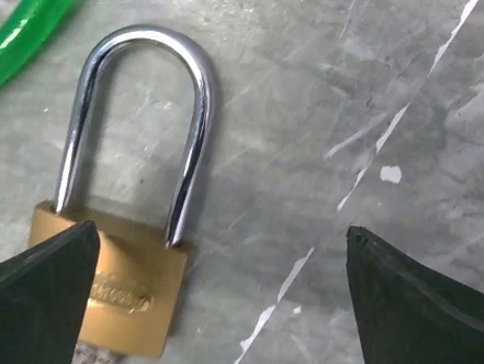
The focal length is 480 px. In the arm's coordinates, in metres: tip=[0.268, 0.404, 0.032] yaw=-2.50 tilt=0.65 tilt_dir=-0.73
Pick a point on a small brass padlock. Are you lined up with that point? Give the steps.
Small brass padlock: at (142, 251)
Going straight down, the gripper lands at: (230, 212)
Offset right in the picture: about -0.029 m
Offset up in the picture: about -0.011 m
Picture right, in the arm's axes = (cos(yaw), sin(yaw)) = (cos(-2.50), sin(-2.50)) = (-0.801, -0.598)
Picture up, in the arm's axes = (-sin(yaw), cos(yaw)) = (0.598, -0.801)
Move = offset right * picture right + offset up * picture up = -0.029 * (-0.801, -0.598) + (-0.011) * (0.598, -0.801) = (0.017, 0.026) m
Target = tip + move = (0.268, 0.404) + (0.017, 0.026) = (0.285, 0.430) m
Length of the move = sqrt(0.017^2 + 0.026^2) = 0.031 m
Lined up (within 0.02 m)? 0.031 >= 0.02, so no
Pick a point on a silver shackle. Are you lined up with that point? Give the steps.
Silver shackle: at (136, 34)
Going straight down, the gripper lands at: (230, 212)
Offset right in the picture: about -0.032 m
Offset up in the picture: about 0.061 m
Picture right, in the arm's axes = (cos(yaw), sin(yaw)) = (cos(-2.50), sin(-2.50)) = (-0.801, -0.598)
Picture up, in the arm's axes = (-sin(yaw), cos(yaw)) = (0.598, -0.801)
Move = offset right * picture right + offset up * picture up = -0.032 * (-0.801, -0.598) + 0.061 * (0.598, -0.801) = (0.062, -0.030) m
Target = tip + move = (0.268, 0.404) + (0.062, -0.030) = (0.330, 0.374) m
Length of the move = sqrt(0.062^2 + (-0.030)^2) = 0.069 m
Lined up (within 0.02 m)? 0.069 >= 0.02, so no
